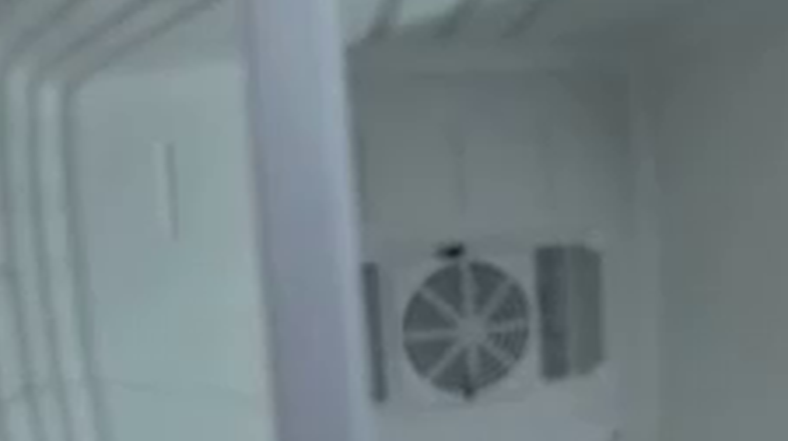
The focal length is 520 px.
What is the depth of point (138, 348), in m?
0.296
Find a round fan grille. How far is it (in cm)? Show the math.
Location: (467, 327)
Endpoints: (431, 379), (503, 271)
Size in pixels = √((503 − 431)² + (379 − 271)²) = 130 px
Physical size ≈ 7.9 cm
Depth = focal length × physical size / size in pixels = 520 × 7.9 / 130 = 31.6 cm
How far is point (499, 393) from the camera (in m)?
0.319
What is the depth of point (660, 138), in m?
0.294
